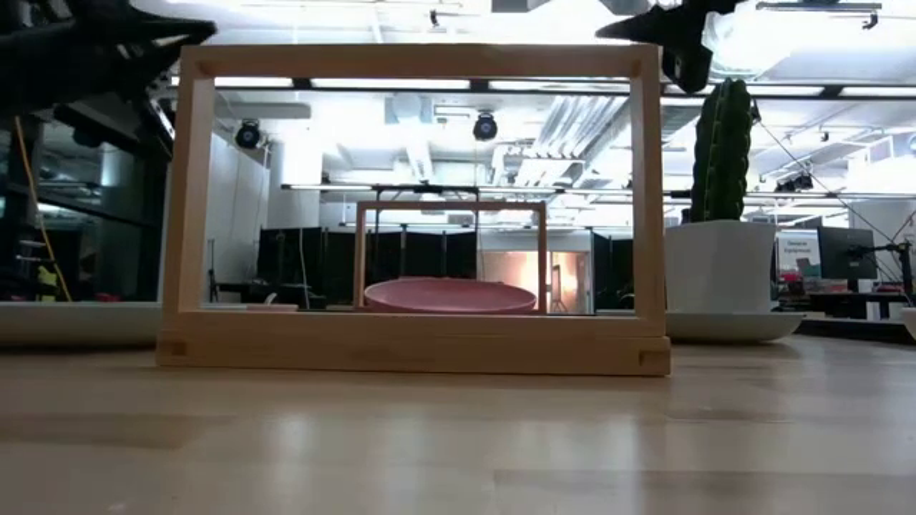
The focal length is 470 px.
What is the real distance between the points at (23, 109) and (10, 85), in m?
0.027
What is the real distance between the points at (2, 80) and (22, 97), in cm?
1.6
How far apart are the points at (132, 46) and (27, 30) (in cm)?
7.6
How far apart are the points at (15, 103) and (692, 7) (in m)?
0.560
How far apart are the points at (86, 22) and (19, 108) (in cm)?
9.5
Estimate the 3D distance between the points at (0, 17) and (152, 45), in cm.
10.4
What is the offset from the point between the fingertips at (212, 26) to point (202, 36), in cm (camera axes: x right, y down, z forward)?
-0.6, 1.0, -0.4
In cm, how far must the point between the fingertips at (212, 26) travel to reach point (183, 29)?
2.2
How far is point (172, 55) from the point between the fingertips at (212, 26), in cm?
3.9
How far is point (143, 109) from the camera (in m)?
0.406
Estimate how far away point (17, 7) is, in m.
0.385
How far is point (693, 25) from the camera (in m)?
0.405
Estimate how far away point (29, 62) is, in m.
0.354
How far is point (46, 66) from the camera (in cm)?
35.6
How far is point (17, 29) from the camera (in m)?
0.394
